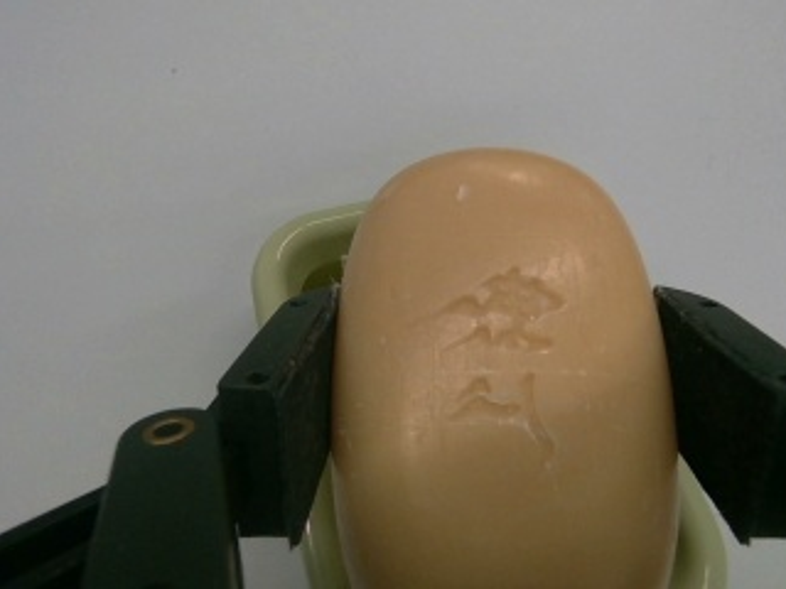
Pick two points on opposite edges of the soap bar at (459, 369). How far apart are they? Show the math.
True size ≈ 5.4 cm
Edge pixels: (335, 369), (666, 369)
Size in the image = 666 − 335 = 331 px
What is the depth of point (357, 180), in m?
0.188
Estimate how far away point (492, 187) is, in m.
0.091
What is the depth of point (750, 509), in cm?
7.1
